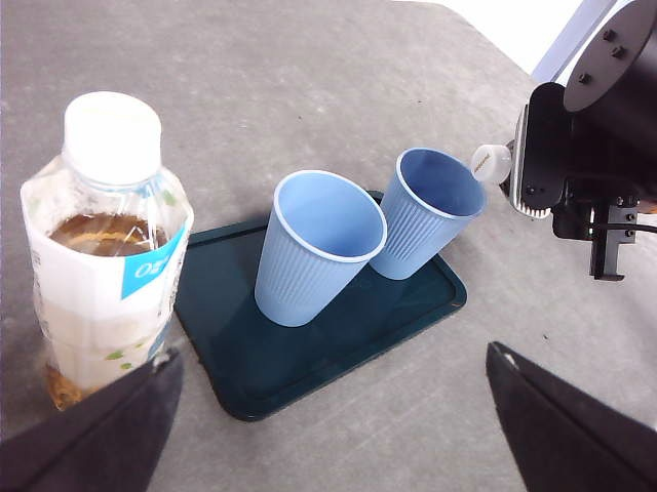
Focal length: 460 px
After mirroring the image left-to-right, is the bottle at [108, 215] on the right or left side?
right
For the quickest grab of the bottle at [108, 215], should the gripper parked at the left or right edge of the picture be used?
left
